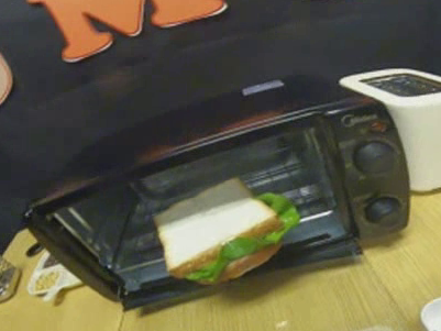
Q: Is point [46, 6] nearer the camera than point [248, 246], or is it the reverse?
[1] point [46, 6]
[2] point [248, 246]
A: 2
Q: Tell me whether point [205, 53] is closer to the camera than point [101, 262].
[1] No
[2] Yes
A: 1
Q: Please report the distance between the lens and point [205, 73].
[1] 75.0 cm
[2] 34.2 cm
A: 1
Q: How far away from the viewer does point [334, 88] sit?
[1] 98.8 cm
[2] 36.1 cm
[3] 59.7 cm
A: 2
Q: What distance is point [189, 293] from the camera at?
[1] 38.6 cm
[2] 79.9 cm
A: 1
